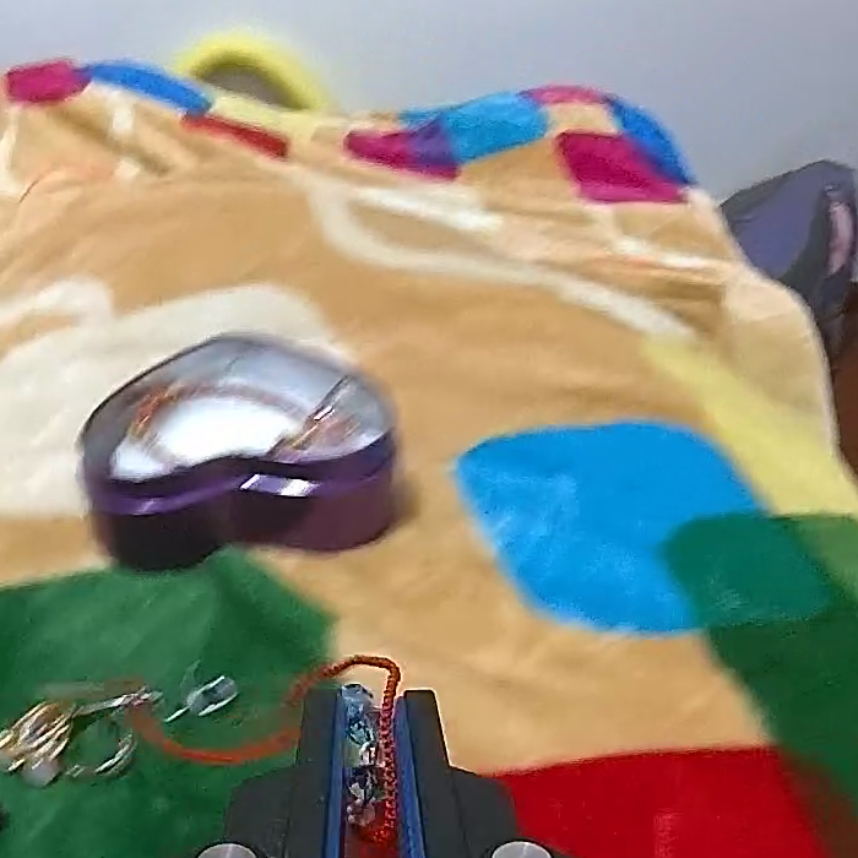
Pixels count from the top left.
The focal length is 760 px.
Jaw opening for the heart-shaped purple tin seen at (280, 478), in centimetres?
roughly 9.7cm
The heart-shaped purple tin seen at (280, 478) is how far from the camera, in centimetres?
roughly 22.0cm
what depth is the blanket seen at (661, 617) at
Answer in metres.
roughly 0.202m
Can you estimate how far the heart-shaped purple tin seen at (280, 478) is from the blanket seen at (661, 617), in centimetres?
roughly 11.7cm
